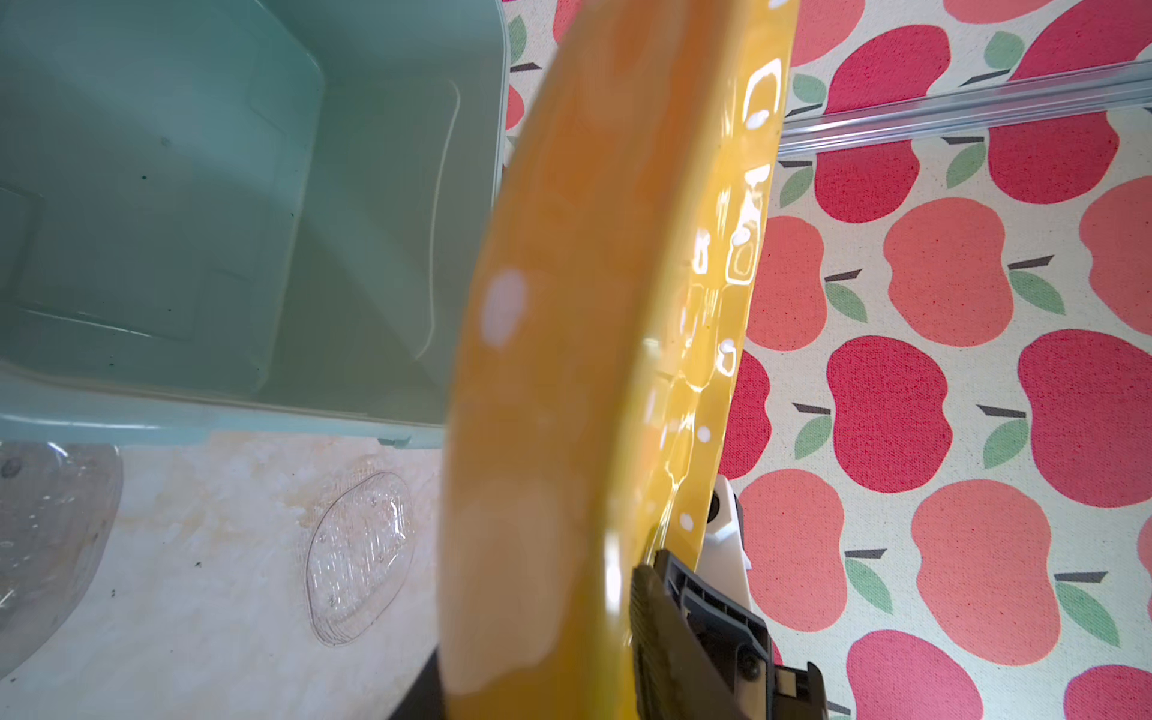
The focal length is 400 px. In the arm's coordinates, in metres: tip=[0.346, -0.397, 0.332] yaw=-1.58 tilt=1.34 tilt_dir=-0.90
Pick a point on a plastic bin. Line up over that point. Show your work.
Plastic bin: pixel (249, 158)
Where the gripper would land: left of the picture
Offset right in the picture ≈ 0.112 m
Offset up in the picture ≈ 0.242 m
Picture right, in the arm's axes = (cos(yaw), sin(yaw)) = (cos(-1.58), sin(-1.58)) = (-0.009, -1.000)
Picture up, in the arm's axes = (-sin(yaw), cos(yaw)) = (1.000, -0.009)
Move = offset right × picture right + offset up × picture up = 0.112 × (-0.009, -1.000) + 0.242 × (1.000, -0.009) = (0.241, -0.114) m
Goal = tip + move = (0.346, -0.397) + (0.241, -0.114) = (0.587, -0.511) m
Distance to move = √(0.241² + (-0.114)²) = 0.267 m
Lined up to begin with (within 0.02 m)? 0.267 ≥ 0.02, so no
